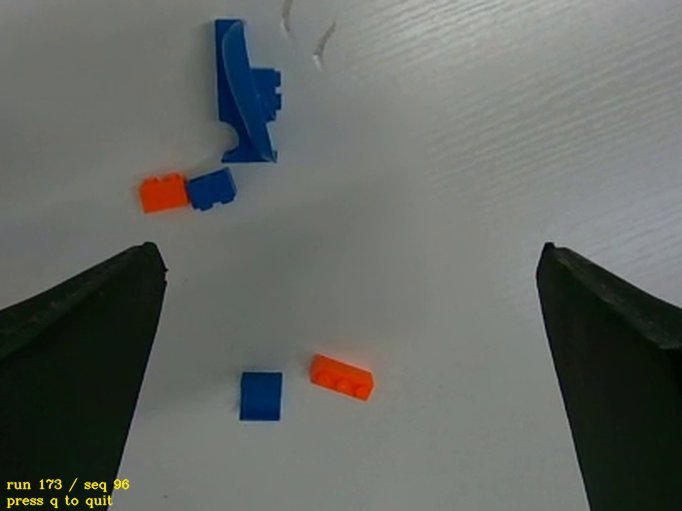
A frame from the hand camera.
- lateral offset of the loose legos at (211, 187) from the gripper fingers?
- left by 2.0 in
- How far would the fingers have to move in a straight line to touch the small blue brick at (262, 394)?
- ~5.0 in
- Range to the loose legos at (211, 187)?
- ~9.2 in
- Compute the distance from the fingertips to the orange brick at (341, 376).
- ~4.7 in
